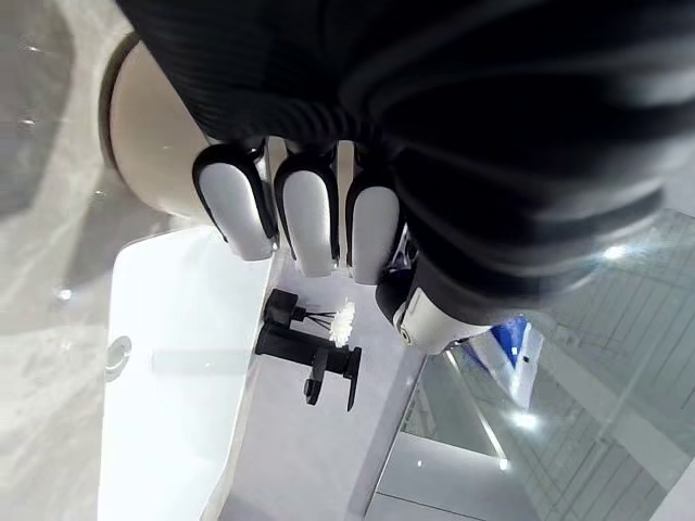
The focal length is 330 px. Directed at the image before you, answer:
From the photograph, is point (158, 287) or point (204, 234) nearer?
point (158, 287)

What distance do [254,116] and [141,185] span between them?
0.289 feet

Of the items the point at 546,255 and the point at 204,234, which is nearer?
the point at 546,255

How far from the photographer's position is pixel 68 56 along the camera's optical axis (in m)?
0.085

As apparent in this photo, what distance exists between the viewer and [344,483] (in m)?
0.697

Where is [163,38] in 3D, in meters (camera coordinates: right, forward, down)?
(-0.037, 0.059, -0.044)

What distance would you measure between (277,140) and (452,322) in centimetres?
6.8

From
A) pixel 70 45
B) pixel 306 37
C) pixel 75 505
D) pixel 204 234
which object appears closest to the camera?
pixel 306 37

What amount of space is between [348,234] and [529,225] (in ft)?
0.163

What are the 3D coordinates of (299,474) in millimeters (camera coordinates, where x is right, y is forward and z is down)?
(-133, 684, 414)

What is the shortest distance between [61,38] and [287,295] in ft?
1.705

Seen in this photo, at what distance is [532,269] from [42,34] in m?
0.127

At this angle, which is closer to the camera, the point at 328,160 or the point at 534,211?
the point at 534,211

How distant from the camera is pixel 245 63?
0.063 m

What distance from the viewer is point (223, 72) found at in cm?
6.5

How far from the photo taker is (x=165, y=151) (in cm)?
12.6

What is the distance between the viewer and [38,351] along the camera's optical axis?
105 mm

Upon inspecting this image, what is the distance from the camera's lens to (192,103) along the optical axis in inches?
2.97

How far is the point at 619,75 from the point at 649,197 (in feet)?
0.083

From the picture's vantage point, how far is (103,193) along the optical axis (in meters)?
0.116

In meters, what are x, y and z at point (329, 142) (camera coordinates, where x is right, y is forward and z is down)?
(-0.008, 0.081, -0.033)

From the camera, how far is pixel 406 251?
4.00 inches

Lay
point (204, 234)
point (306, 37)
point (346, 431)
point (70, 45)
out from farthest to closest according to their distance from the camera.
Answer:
point (346, 431) > point (204, 234) > point (70, 45) > point (306, 37)
